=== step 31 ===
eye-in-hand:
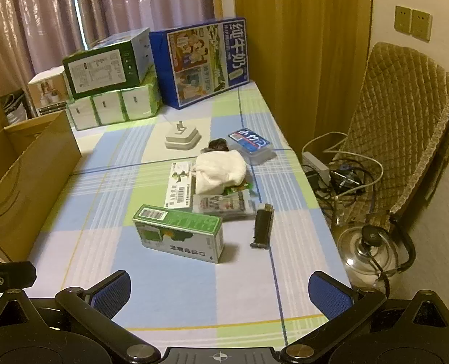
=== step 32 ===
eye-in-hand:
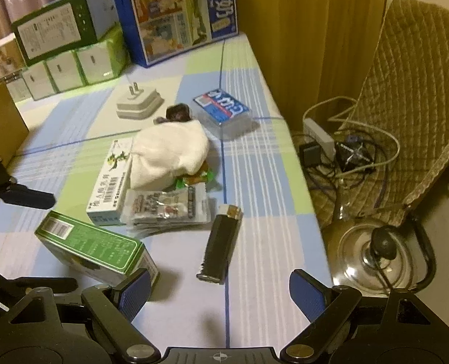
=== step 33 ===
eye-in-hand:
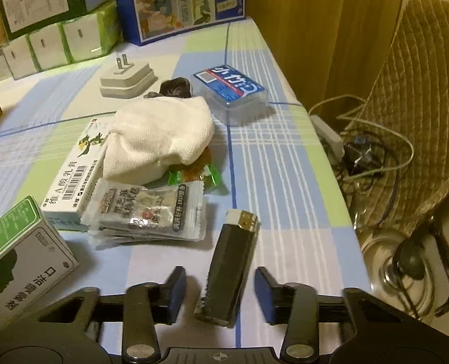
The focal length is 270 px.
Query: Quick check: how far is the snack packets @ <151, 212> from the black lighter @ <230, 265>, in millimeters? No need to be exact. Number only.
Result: 63
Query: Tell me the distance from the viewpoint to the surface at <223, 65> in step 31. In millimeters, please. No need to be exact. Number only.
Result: 763
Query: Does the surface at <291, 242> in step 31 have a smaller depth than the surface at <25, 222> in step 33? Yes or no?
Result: no
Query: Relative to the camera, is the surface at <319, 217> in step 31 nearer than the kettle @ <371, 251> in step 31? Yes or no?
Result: yes
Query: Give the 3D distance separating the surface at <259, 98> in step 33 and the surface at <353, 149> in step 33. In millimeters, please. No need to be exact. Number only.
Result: 541
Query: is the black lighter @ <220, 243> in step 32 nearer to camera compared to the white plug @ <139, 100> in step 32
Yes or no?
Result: yes
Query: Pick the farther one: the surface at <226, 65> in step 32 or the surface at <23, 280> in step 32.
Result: surface at <226, 65> in step 32
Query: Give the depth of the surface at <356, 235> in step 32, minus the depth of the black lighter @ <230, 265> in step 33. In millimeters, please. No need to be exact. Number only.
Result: 247
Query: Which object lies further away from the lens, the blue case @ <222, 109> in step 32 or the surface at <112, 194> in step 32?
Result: blue case @ <222, 109> in step 32
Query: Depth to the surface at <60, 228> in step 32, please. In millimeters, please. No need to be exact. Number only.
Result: 211
